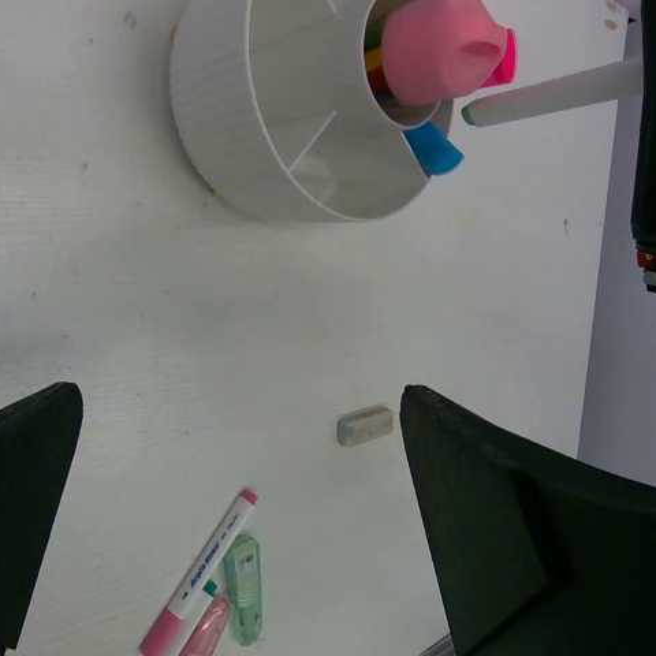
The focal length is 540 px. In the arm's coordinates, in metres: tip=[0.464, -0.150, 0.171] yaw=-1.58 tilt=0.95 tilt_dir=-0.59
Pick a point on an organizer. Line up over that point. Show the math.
Organizer: at (219, 110)
Spot straight below the gripper: (57, 334)
Offset right in the picture: about 0.059 m
Offset up in the picture: about 0.108 m
Picture right, in the arm's axes = (cos(yaw), sin(yaw)) = (cos(-1.58), sin(-1.58)) = (-0.009, -1.000)
Picture up, in the arm's axes = (-sin(yaw), cos(yaw)) = (1.000, -0.009)
Move = offset right * picture right + offset up * picture up = 0.059 * (-0.009, -1.000) + 0.108 * (1.000, -0.009) = (0.107, -0.060) m
New position = tip + move = (0.464, -0.150) + (0.107, -0.060) = (0.571, -0.210) m
Length of the move = sqrt(0.107^2 + (-0.060)^2) = 0.123 m
Already lined up (within 0.02 m)? 0.123 >= 0.02, so no
